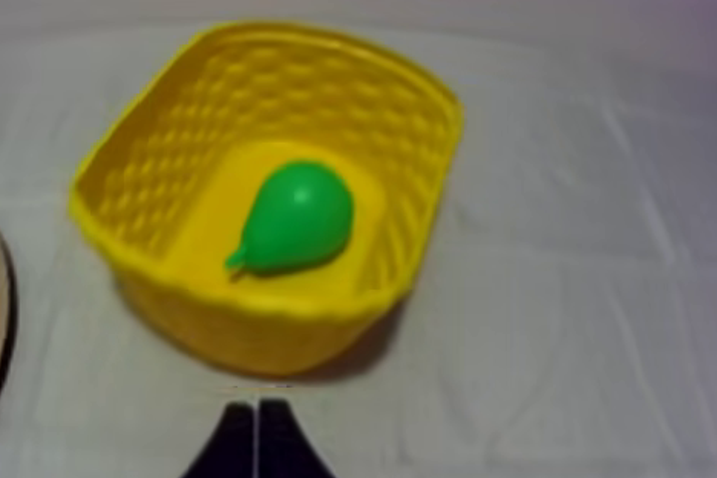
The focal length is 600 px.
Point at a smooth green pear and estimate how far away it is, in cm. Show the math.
Location: (296, 235)
Edges: (277, 272), (326, 167)
Span in the image = sqrt((326 - 277)^2 + (272 - 167)^2) = 116 px
Physical span: about 7.3 cm
Distance from the camera = focal length * physical span / span in the image = 600 * 7.3 / 116 = 37.8 cm
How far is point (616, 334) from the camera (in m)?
0.372
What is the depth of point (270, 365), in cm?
32.7
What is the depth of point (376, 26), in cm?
55.8
